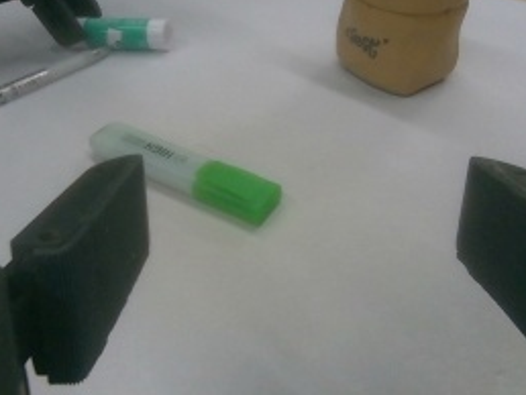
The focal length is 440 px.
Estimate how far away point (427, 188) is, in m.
0.233
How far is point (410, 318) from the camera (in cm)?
17.8
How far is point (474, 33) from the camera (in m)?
0.369
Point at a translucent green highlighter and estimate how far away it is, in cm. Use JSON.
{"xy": [213, 182], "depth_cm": 22.3}
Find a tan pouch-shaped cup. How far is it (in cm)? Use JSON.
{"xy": [404, 3], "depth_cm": 25.9}
